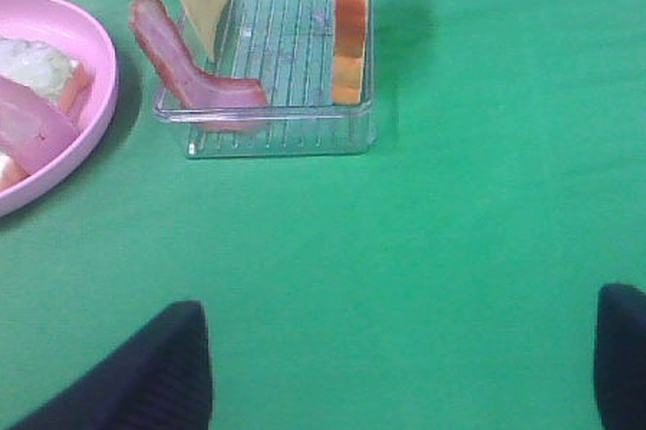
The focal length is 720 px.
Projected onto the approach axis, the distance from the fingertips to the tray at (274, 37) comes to 440 millimeters.
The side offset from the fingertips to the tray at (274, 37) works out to 79 millimeters left.
